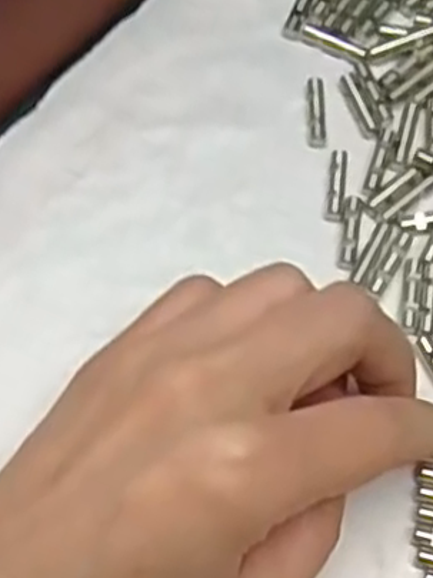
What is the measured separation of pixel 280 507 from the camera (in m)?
0.16

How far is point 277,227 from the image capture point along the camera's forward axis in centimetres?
24.9

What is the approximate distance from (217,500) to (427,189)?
0.12 metres

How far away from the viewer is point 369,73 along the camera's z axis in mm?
264

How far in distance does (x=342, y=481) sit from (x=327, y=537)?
25mm

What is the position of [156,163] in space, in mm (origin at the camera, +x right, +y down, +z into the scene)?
(-17, -35, 260)

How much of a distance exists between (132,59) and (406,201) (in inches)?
3.62

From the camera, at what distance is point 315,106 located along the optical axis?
0.862ft

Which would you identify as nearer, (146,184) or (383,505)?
(383,505)

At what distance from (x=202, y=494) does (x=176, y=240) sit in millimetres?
104

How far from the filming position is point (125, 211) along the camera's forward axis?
253 mm

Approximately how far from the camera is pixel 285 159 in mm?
258

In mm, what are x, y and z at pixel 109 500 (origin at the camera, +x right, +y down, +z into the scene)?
(-20, 39, 164)

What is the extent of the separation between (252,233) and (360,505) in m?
0.08

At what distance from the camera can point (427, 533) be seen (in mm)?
208

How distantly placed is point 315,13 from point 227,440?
0.522 ft

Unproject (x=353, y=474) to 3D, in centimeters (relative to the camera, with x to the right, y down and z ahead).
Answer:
(2.7, 3.7, 17.4)

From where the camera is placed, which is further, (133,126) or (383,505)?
(133,126)

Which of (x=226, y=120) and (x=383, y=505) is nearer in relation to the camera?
(x=383, y=505)

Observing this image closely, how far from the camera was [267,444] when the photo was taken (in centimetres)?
16.1

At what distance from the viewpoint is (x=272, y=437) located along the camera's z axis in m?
0.16
